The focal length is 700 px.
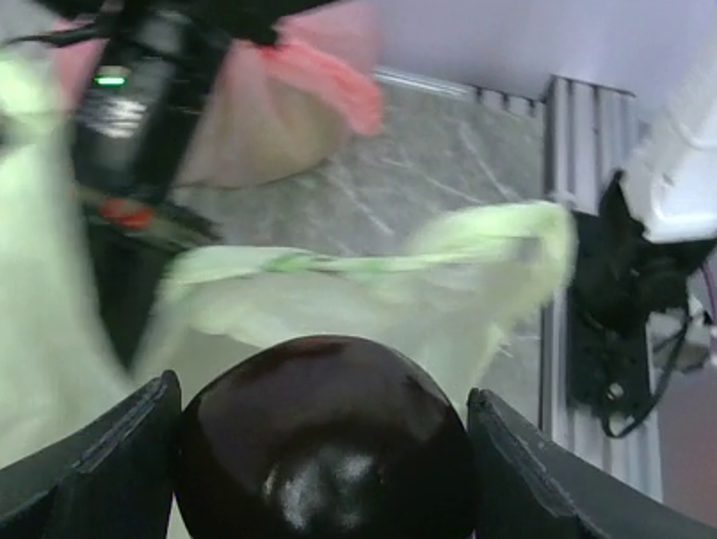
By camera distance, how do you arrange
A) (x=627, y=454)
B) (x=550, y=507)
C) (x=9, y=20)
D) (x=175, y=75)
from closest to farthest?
1. (x=550, y=507)
2. (x=175, y=75)
3. (x=627, y=454)
4. (x=9, y=20)

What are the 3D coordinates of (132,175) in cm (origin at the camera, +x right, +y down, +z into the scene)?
(-9.9, -4.1, 30.8)

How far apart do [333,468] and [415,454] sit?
16 millimetres

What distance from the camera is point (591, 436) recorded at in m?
0.540

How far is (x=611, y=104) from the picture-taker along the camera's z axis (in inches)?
30.05

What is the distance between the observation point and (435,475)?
0.127 meters

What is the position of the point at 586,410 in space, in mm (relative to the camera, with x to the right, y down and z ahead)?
(183, 113, 552)

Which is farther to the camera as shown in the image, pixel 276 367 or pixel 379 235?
pixel 379 235

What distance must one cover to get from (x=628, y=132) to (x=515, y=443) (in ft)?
2.321

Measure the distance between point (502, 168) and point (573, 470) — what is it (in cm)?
61.7

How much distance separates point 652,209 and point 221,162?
0.329 meters

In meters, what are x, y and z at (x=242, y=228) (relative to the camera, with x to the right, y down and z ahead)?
(-0.099, -0.034, 0.598)

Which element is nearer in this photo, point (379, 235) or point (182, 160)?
point (182, 160)

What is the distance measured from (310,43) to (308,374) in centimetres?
45.9

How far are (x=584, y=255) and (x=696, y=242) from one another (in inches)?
5.97

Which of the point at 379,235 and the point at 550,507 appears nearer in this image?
the point at 550,507

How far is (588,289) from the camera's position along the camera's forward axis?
0.576 meters

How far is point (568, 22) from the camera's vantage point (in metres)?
0.723

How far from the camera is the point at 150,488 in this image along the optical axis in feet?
0.388

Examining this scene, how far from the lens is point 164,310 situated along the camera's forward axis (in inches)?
12.06

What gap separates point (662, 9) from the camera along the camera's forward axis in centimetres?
69.9

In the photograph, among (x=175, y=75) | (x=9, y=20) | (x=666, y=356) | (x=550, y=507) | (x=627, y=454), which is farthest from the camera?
(x=9, y=20)

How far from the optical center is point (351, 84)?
52.1 centimetres
